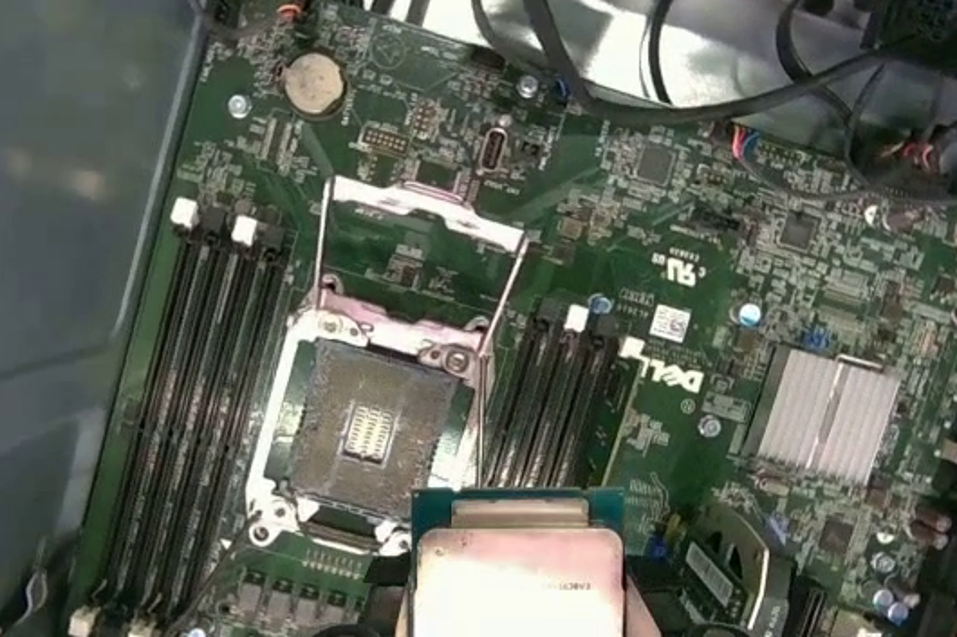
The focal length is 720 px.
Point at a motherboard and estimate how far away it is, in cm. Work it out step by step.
Location: (674, 332)
Endpoints: (137, 324), (940, 522)
Size in the image = √((940 − 137)² + (522 − 324)²) = 827 px
Real size ≈ 30.6 cm
Distance = focal length × real size / size in the image = 720 × 30.6 / 827 = 26.6 cm
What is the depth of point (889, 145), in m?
0.26
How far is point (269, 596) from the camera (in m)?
0.26
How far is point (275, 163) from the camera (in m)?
0.25
